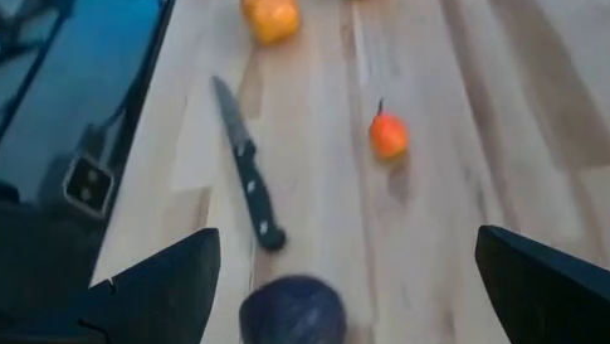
From the camera, how far is the spot at (342, 23)? Roughly is fine. Tell me briefly.
Answer: The spot at (342, 23) sits 425 millimeters from the camera.
Let me know whether the spot at (395, 115) is farther from the camera than 630 millimeters. Answer yes or no.
Answer: No.
What depth does the camera see the spot at (384, 67) at? Roughly is fine. Tell me briefly.
Answer: The z-distance from the camera to the spot at (384, 67) is 375 millimeters.
How far does the spot at (311, 298) sit from the spot at (384, 67)? Roughly is fine. Tell me briefly.
Answer: Between the spot at (384, 67) and the spot at (311, 298), the distance is 234 millimeters.
